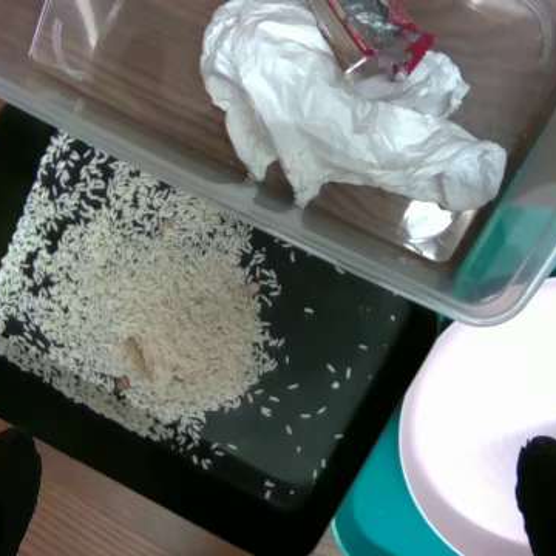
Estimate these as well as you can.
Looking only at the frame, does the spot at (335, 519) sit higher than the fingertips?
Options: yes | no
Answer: no
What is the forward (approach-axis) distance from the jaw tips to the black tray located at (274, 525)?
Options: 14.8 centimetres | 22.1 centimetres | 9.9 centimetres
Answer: 14.8 centimetres
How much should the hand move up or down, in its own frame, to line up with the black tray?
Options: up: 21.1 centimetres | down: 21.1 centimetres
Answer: down: 21.1 centimetres
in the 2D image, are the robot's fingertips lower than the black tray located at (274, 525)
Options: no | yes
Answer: no
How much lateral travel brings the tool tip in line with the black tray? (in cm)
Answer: left: 0.5 centimetres
